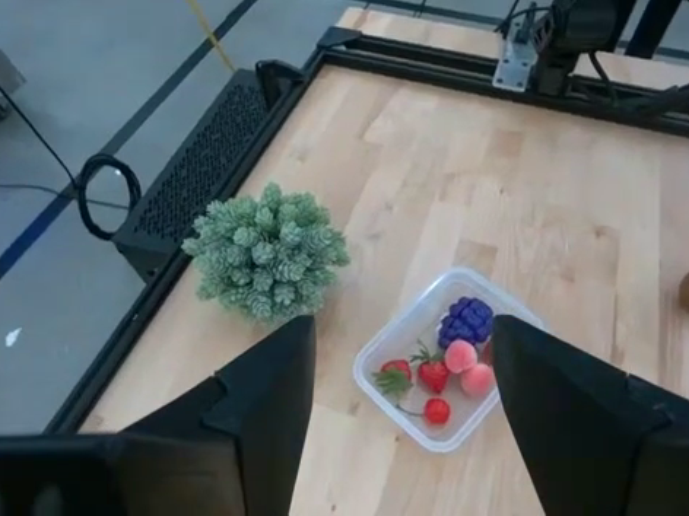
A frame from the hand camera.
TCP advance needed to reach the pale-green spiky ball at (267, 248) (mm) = 303
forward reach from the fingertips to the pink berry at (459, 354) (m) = 0.312
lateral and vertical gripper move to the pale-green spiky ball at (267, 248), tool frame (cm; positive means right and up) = (-9.7, -8.1)
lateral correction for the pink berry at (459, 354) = right
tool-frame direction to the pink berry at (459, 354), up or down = down
